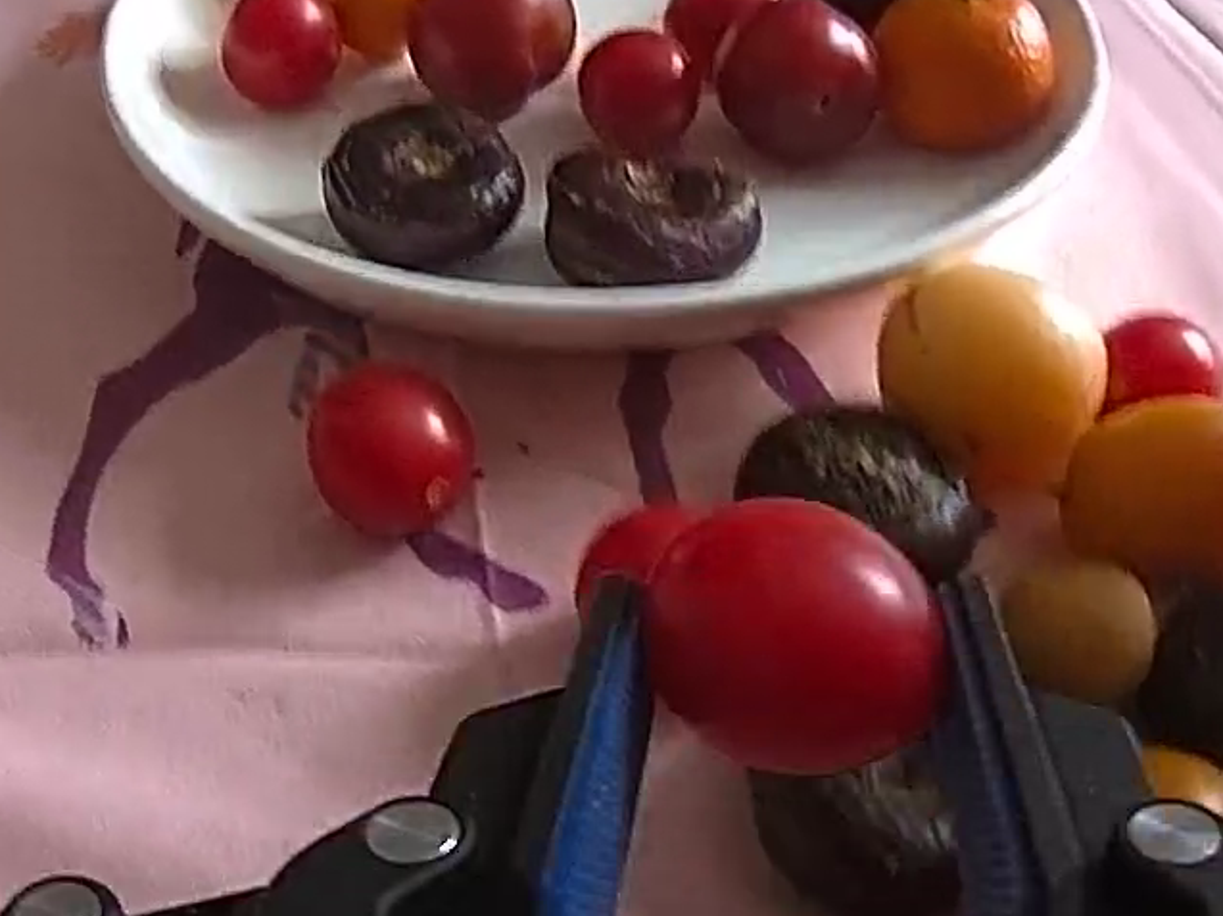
| 3D dist the red cherry tomato at column 788, row 630 to the small red tomato at column 383, row 438 | 0.108 m |
| the red cherry tomato at column 788, row 630 or the small red tomato at column 383, row 438 farther away | the small red tomato |
| the red cherry tomato at column 788, row 630 width, estimated | 0.028 m |
